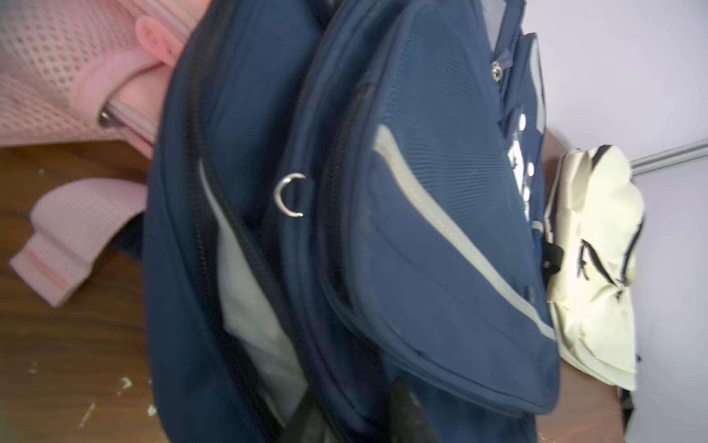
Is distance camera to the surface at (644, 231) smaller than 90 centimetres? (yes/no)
Yes

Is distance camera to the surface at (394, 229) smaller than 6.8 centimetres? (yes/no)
No

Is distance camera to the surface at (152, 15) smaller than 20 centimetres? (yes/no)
Yes

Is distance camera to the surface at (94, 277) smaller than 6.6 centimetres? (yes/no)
No

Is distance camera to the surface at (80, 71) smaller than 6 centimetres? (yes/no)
No

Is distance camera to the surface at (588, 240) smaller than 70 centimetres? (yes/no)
Yes

